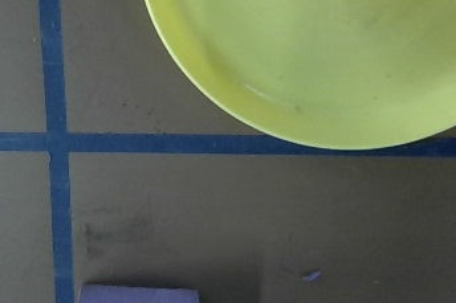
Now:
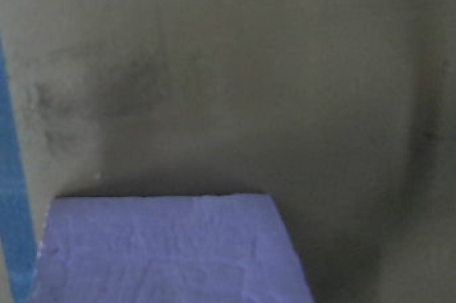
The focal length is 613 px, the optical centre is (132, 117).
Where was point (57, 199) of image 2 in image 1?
[86, 284]
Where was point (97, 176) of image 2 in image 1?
[110, 272]
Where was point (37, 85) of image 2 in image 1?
[86, 224]
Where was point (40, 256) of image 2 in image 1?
out of view
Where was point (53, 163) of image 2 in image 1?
[88, 263]
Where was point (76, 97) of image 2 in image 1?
[104, 232]
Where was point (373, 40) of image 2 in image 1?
[254, 221]
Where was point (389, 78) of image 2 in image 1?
[262, 239]
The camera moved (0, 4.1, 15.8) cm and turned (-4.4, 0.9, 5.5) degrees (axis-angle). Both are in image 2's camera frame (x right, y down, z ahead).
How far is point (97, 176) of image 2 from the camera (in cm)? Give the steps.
Same point in image 1: (110, 272)
Lens distortion: small
With the camera's turn undone = (110, 272) rotated by (4.4, -0.9, -5.5) degrees = (113, 225)
Disparity in y = 225 - 176 = 49 px
Pixels from centre = 225 - 117 = 108 px
Depth = (focal length * move down - pixels from centre * move ahead) / disparity = (613 * 4.1 - 108 * 15.8) / 49 = (2513.3 - 1706.4) / 49 = 806.9 / 49 = 16.5 cm
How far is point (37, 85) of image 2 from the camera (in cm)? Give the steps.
Same point in image 1: (86, 224)
Lens distortion: small
With the camera's turn undone = (86, 224) rotated by (4.4, -0.9, -5.5) degrees = (85, 181)
Disparity in y = 181 - 85 = 96 px
Pixels from centre = 181 - 117 = 64 px
Depth = (focal length * move down - pixels from centre * move ahead) / disparity = (613 * 4.1 - 64 * 15.8) / 96 = (2513.3 - 1011.2) / 96 = 1502.1 / 96 = 15.6 cm
